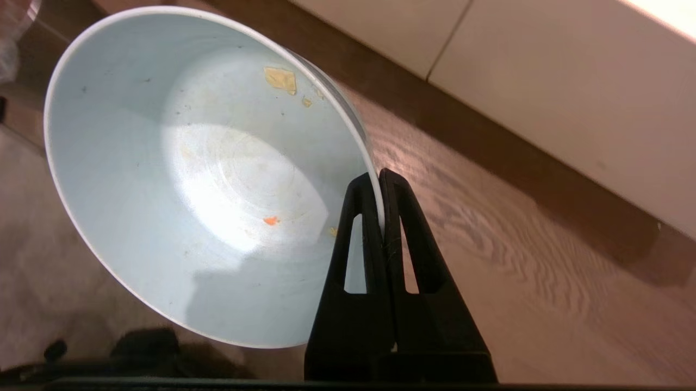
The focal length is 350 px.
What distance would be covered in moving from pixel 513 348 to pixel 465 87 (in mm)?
494

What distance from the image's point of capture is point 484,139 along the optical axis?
692 millimetres

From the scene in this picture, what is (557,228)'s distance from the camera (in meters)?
0.679

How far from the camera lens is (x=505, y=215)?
0.678m

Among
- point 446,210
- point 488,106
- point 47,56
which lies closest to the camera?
point 47,56

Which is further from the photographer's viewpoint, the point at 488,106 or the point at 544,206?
the point at 544,206

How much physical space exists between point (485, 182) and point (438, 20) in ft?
1.153

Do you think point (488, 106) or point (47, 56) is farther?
point (488, 106)

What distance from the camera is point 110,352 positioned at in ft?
2.044

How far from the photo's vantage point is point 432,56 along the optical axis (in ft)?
1.695

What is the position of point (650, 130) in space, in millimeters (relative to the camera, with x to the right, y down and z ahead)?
(351, -79, 399)

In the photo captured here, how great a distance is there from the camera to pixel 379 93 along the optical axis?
0.706 meters

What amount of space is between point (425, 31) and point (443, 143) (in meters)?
0.264

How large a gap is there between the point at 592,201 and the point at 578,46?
448 millimetres

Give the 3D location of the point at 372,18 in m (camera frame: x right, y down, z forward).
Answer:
(0.035, -0.268, 0.515)

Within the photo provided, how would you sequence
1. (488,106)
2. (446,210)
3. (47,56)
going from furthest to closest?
(446,210) → (488,106) → (47,56)

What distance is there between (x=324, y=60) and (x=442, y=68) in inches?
11.07

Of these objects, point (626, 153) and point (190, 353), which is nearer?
point (626, 153)

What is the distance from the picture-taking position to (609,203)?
2.248ft

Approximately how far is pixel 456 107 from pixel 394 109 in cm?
12.5

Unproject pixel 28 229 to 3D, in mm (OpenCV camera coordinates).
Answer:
(-610, 59, 659)

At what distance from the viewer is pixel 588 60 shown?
35.7cm

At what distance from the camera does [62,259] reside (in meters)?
0.653
